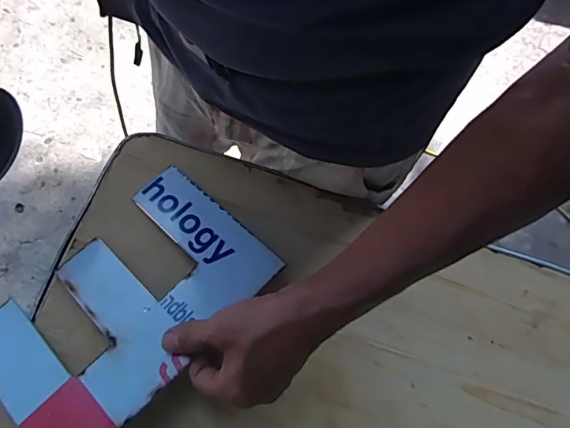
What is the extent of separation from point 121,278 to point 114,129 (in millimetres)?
980

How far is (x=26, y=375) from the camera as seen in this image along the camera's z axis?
0.37 metres

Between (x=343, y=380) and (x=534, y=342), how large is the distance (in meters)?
0.19

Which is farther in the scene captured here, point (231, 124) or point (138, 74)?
point (138, 74)

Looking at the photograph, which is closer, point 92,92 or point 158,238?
point 158,238

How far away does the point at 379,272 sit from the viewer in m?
0.33

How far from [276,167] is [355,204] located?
0.09m

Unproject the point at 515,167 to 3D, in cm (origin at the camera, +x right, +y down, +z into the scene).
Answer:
(13.1, -2.9, 30.6)

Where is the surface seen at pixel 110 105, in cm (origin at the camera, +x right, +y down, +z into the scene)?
(-51.2, -31.9, 131.8)

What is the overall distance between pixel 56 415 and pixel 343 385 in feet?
0.81

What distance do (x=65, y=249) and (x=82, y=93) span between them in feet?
3.42

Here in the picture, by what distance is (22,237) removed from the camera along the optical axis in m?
1.14

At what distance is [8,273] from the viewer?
110.8 centimetres

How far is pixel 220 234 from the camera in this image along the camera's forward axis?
0.45 metres

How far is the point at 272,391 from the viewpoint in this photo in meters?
0.37

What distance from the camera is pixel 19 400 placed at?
1.184ft

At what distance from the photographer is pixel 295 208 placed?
0.50m

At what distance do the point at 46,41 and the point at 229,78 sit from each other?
49.66 inches

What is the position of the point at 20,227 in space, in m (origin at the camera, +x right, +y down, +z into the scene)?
(-0.684, 0.037, 1.145)

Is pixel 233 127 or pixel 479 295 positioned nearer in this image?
pixel 233 127

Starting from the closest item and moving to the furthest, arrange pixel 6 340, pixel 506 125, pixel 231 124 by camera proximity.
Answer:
1. pixel 506 125
2. pixel 6 340
3. pixel 231 124

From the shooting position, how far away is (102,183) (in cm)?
44.9

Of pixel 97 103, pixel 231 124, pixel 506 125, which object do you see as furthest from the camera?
pixel 97 103
